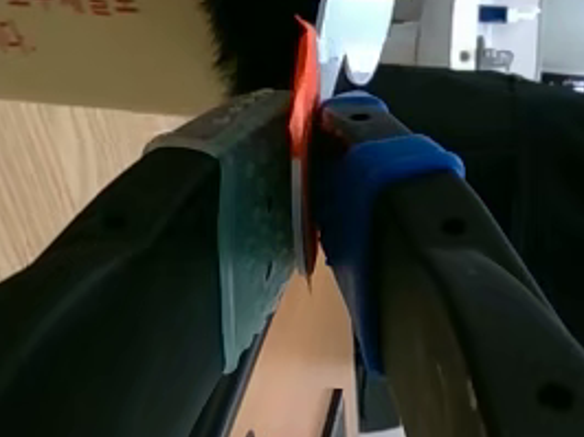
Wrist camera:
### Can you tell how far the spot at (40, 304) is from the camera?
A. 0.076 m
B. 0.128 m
A.

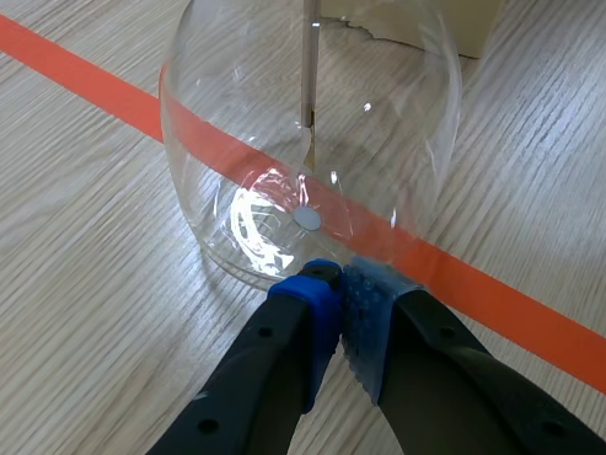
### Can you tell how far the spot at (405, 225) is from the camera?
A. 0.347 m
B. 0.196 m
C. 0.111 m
B.

